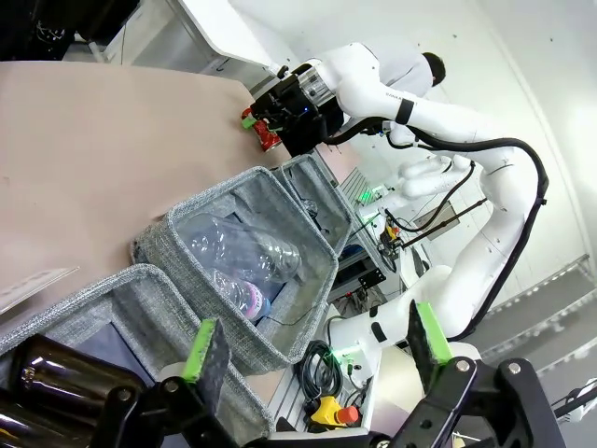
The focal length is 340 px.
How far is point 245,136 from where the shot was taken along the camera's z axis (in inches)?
31.60

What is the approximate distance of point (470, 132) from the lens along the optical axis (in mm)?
594

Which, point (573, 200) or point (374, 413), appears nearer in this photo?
point (374, 413)

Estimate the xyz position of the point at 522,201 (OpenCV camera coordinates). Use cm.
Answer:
(43.9, -5.5, 56.4)

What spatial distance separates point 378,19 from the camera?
8.394 feet

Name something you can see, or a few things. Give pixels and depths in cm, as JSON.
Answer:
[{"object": "crushed shiny red can", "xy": [269, 137], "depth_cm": 82.9}]

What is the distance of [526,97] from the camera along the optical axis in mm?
2428

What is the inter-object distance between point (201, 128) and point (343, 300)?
6.541ft

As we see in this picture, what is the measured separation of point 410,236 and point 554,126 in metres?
1.729

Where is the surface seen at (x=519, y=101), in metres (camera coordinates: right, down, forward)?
(1.993, -1.158, 2.464)

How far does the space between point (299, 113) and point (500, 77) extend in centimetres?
267.0

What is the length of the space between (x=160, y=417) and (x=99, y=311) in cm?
25.6

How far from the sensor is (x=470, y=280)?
2.189 feet

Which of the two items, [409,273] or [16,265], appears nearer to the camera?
[16,265]

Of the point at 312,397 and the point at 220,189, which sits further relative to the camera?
the point at 312,397

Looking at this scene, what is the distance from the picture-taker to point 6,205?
248mm

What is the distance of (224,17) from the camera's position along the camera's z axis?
1.231 m

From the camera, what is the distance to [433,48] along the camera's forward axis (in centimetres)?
255.0
